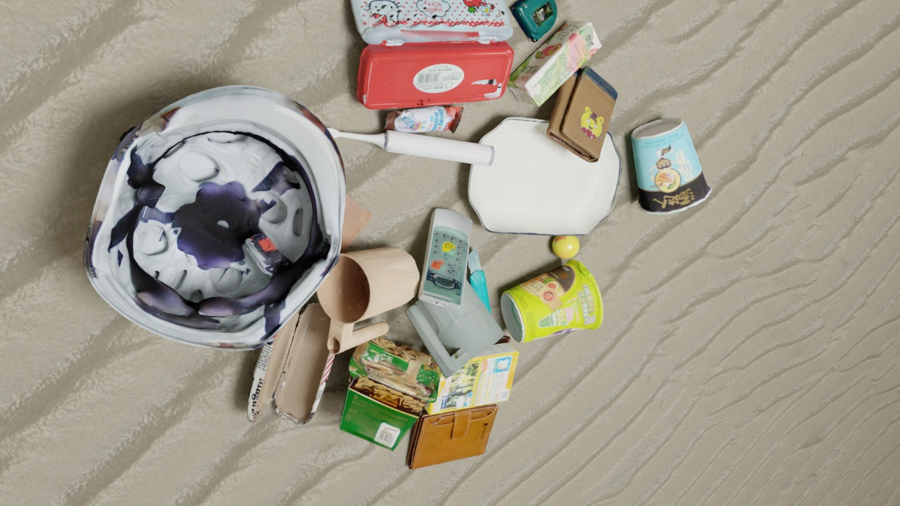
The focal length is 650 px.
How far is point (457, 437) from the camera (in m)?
0.971
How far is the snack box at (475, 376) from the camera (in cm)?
94.1
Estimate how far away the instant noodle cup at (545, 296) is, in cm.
95.5
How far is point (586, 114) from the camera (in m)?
0.863
